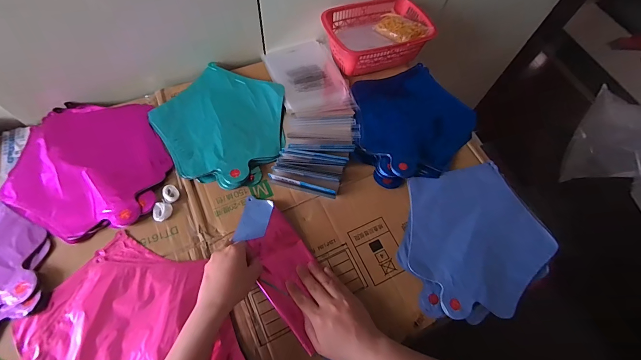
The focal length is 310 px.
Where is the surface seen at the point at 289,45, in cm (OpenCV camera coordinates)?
(-7.0, -30.3, 69.4)

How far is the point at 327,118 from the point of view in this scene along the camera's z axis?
572mm

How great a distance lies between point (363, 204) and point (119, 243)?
384 millimetres

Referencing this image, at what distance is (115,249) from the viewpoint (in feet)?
1.50

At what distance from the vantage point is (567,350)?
5.693 ft

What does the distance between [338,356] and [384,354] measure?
5.8cm

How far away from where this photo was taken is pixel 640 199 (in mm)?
1442

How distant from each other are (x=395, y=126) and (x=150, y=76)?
19.12 inches

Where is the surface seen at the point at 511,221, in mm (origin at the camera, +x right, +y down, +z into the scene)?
(319, 69, 515)

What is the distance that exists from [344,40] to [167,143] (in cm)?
41.0

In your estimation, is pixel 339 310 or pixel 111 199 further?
pixel 111 199

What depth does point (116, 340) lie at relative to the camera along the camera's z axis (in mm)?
401

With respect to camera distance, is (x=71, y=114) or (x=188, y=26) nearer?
(x=71, y=114)

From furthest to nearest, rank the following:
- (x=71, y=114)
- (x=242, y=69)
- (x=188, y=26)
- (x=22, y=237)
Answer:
1. (x=242, y=69)
2. (x=188, y=26)
3. (x=71, y=114)
4. (x=22, y=237)

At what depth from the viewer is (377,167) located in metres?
0.54

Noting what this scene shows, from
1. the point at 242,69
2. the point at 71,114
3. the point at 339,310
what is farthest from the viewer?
the point at 242,69

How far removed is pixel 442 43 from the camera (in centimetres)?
128.5

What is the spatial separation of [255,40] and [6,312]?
60.4 cm

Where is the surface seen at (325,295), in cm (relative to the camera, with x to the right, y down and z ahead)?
(0.7, 16.1, 42.9)

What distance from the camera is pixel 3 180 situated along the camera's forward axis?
499 mm

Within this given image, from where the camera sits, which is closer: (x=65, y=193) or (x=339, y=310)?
(x=339, y=310)

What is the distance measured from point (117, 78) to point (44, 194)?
0.23 m

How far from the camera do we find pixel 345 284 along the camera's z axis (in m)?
0.46
